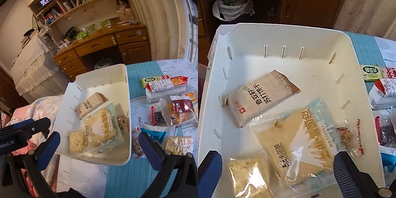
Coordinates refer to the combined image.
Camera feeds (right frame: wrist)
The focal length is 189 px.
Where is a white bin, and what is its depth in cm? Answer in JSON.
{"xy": [364, 94], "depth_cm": 26.4}
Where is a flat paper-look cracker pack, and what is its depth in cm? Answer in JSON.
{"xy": [260, 97], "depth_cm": 32.0}
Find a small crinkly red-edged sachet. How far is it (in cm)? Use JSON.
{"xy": [349, 135], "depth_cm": 27.8}
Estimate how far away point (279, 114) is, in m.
0.320
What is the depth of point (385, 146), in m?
0.295
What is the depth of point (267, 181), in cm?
24.4
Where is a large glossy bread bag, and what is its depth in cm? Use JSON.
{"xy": [301, 143], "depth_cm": 26.9}
